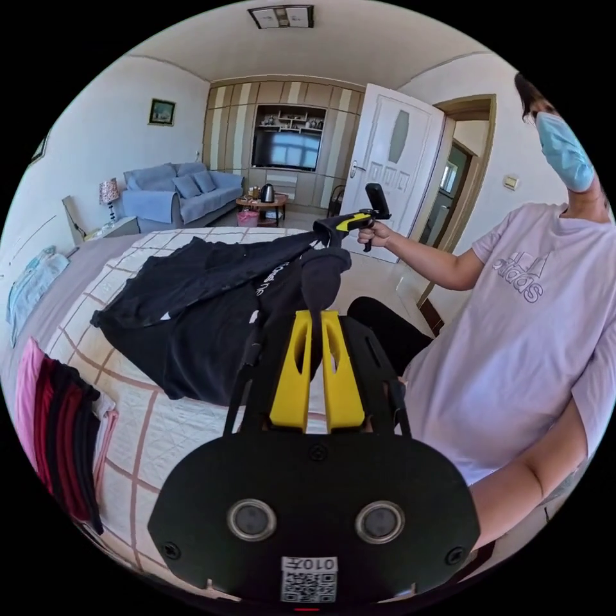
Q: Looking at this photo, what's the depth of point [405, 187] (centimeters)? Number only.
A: 158.6
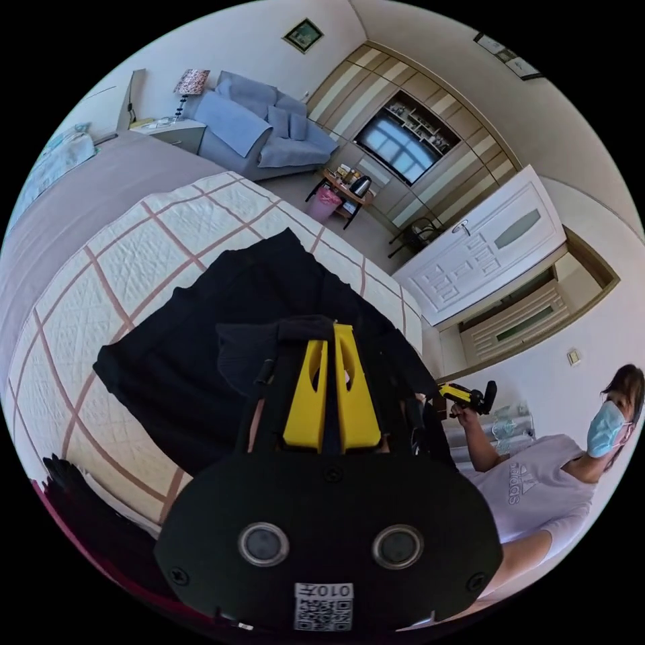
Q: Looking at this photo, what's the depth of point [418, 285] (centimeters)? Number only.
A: 201.0
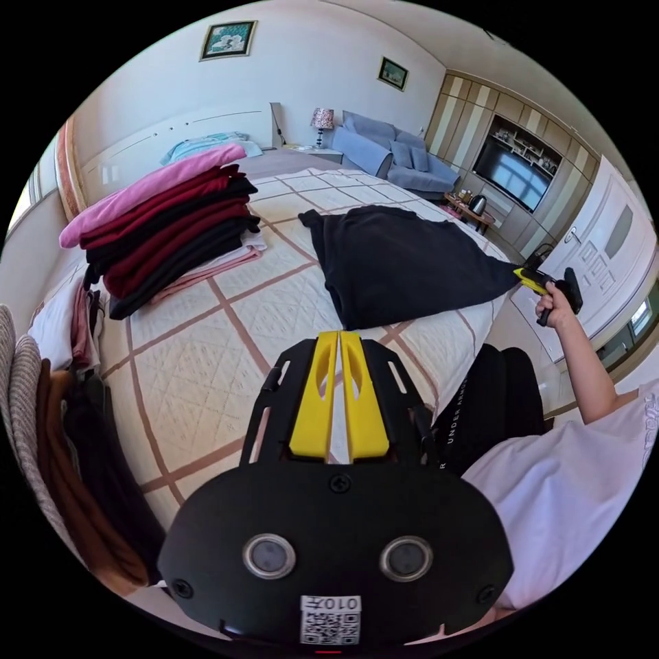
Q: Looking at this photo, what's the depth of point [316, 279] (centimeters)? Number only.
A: 33.4
